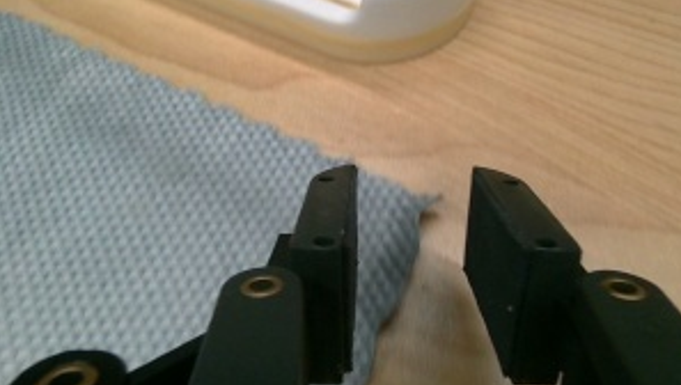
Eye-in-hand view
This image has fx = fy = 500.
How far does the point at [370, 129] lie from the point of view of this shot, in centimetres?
about 14 cm
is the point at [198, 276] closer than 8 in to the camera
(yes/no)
yes
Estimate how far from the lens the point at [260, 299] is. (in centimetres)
about 7 cm
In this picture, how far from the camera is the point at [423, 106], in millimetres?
about 143 mm
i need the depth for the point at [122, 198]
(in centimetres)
about 13 cm
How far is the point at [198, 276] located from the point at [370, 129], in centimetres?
about 6 cm
